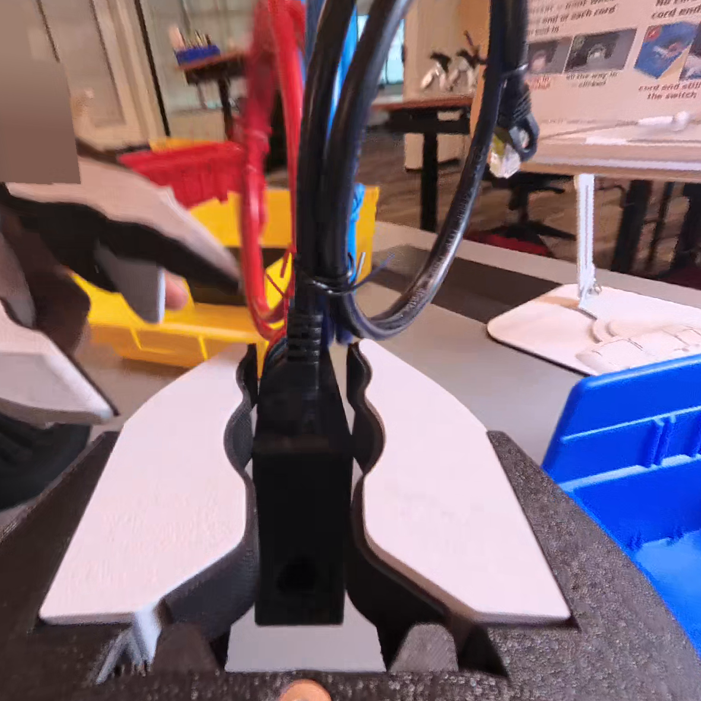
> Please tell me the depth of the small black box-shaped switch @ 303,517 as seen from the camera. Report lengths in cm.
Approx. 10.9 centimetres
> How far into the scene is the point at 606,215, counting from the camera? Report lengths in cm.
Approx. 347.6 centimetres
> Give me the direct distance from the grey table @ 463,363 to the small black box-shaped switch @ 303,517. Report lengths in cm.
Approx. 33.5 centimetres
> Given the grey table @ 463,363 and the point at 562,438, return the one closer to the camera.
The point at 562,438
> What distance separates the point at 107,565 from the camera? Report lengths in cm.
Approx. 6.4 centimetres
